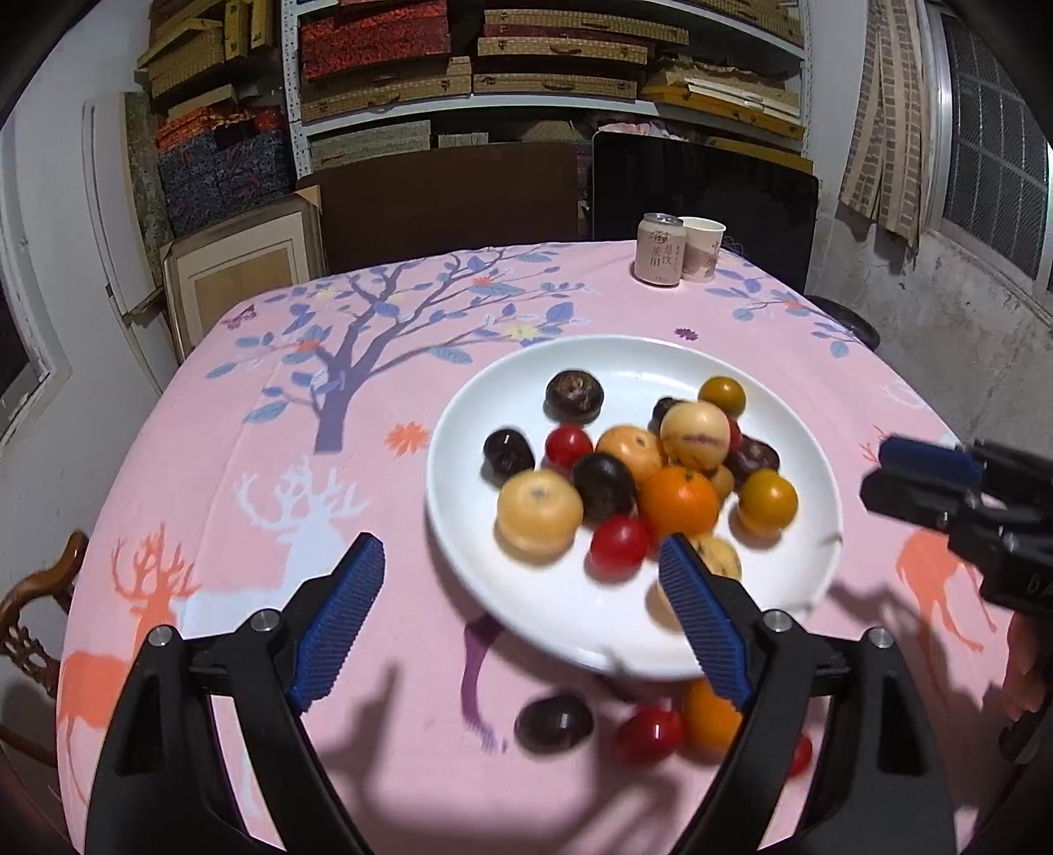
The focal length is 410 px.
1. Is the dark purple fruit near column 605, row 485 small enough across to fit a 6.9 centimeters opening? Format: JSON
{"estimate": true}
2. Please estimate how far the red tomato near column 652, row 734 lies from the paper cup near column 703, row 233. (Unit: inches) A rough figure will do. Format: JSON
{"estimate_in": 21}
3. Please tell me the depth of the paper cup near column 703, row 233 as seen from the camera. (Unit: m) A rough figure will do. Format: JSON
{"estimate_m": 0.45}
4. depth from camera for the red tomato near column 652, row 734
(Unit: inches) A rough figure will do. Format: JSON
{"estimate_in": 5}
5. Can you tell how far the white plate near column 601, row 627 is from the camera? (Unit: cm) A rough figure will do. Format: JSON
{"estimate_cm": 18}
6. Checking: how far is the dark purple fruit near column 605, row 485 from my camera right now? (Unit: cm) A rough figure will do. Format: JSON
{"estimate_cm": 20}
